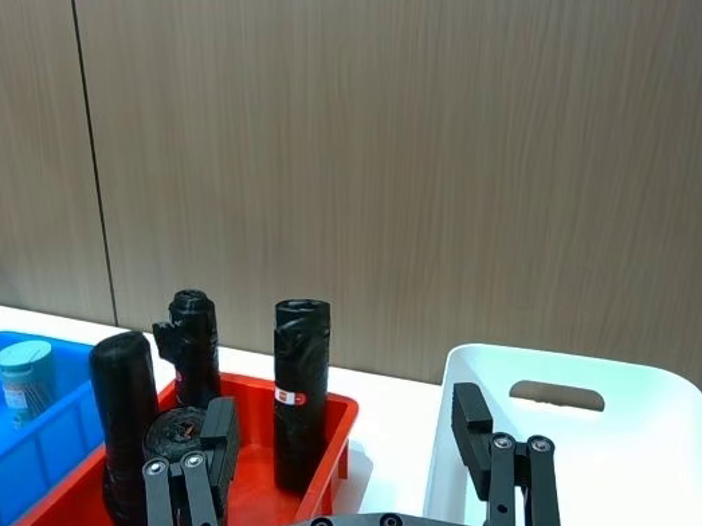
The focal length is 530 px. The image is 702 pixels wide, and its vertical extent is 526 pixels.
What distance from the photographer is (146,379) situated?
370mm

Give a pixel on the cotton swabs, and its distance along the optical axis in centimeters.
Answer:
(24, 379), 48.6 centimeters

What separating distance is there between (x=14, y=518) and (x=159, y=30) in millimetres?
493

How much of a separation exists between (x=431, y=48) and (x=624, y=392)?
1.154 feet

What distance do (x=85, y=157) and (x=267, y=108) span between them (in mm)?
262

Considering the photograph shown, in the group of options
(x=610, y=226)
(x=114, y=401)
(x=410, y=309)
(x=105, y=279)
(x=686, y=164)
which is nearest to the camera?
(x=114, y=401)

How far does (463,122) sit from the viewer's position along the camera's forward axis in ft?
1.687

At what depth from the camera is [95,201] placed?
0.667 m

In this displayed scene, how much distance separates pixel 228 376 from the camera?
49.8cm

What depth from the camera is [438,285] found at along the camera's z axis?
581mm

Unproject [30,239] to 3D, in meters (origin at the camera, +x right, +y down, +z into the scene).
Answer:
(-0.447, -0.033, 0.717)

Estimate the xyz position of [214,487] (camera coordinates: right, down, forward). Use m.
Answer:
(-0.035, 0.057, 0.135)

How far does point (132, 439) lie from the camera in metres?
0.370

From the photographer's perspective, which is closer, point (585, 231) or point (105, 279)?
point (585, 231)

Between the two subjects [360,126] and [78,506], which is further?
[360,126]

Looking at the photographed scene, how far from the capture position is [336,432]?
1.413 ft

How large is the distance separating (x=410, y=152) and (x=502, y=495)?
446 millimetres

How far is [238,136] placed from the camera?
58.7 cm
